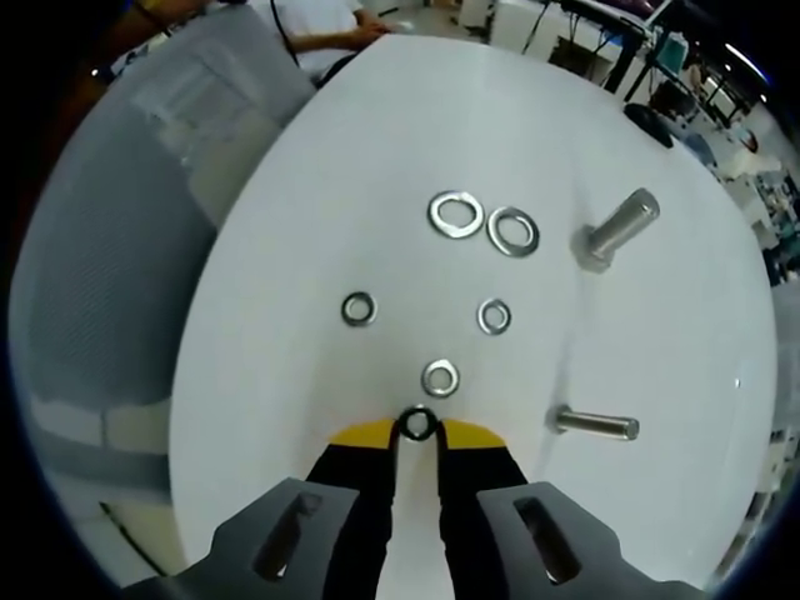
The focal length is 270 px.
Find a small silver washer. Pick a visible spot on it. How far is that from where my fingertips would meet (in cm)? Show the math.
Where the fingertips would meet: pixel (416, 426), depth ≈ 12.5 cm
Small silver washer: pixel (440, 365), depth ≈ 12.9 cm
Forward = object depth - fingertip depth = 12.9 - 12.5 = 0.4 cm
Right of the fingertips ≈ 1.2 cm
Down from the fingertips ≈ -3.2 cm
Total distance = √(forward² + right² + down²) = √(0.4² + 1.2² + (-3.2)²) = 3.4 cm
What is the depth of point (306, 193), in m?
0.161
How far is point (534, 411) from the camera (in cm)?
12.1
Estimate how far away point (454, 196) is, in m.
0.157
